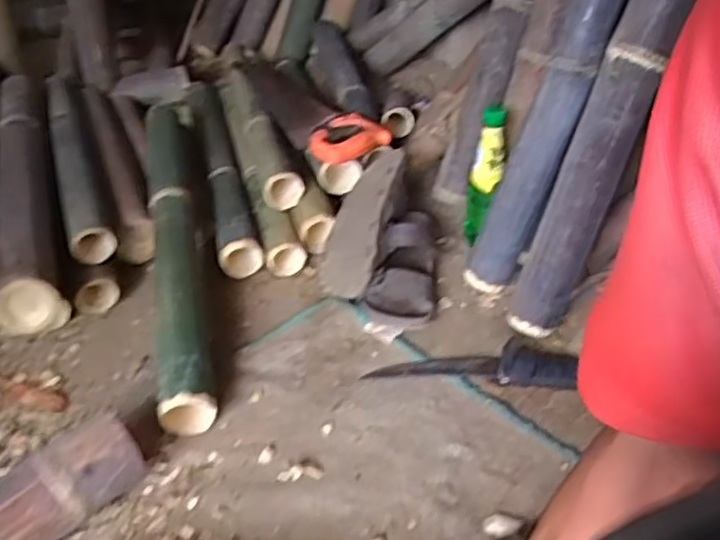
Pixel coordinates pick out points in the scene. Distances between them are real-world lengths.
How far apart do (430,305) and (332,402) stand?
0.193 m

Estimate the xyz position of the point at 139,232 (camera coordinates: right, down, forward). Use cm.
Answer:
(-32.4, -5.5, 105.4)

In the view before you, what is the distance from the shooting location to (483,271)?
37.96 inches

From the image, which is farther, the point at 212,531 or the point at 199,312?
the point at 199,312

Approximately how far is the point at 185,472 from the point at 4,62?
3.269 feet

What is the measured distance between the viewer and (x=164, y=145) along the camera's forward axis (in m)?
1.209

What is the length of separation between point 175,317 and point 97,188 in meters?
0.312

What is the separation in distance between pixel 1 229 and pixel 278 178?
1.239ft

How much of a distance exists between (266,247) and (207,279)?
0.095 meters

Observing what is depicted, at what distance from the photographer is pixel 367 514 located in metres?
0.726

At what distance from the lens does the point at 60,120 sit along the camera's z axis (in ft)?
4.120

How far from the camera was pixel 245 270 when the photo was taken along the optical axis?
103.9 centimetres

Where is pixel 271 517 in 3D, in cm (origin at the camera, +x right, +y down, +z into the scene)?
(-8.9, 24.9, 72.1)

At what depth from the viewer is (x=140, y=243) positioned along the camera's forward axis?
1060mm

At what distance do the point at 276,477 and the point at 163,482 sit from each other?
119 mm

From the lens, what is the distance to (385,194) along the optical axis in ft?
3.310

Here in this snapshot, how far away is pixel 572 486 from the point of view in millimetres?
411

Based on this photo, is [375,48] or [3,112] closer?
[3,112]

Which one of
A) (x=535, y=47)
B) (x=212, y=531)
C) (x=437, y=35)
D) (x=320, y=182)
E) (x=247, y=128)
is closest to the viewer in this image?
(x=212, y=531)

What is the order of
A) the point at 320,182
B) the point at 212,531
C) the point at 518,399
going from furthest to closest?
the point at 320,182 → the point at 518,399 → the point at 212,531

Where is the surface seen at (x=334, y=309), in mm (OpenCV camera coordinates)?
(-34, 53, 969)

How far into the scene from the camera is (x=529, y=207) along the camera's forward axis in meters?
0.923

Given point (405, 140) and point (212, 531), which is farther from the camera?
point (405, 140)
